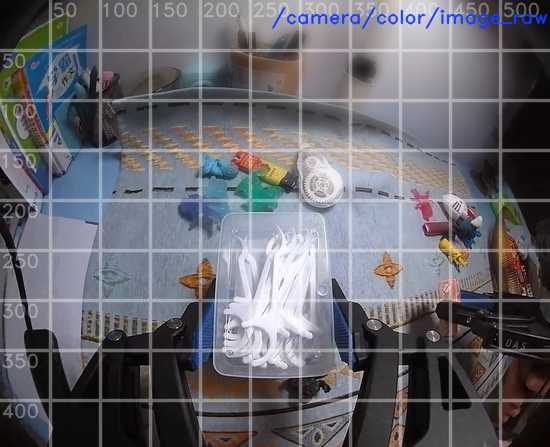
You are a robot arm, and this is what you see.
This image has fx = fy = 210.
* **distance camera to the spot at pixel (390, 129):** 291 mm.
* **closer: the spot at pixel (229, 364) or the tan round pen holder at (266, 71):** The spot at pixel (229, 364).
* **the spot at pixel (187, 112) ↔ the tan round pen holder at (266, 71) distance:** 106 mm.
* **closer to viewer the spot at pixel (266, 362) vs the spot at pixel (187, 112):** The spot at pixel (266, 362).
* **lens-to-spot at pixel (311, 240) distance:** 118 mm.
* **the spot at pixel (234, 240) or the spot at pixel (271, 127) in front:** The spot at pixel (234, 240).
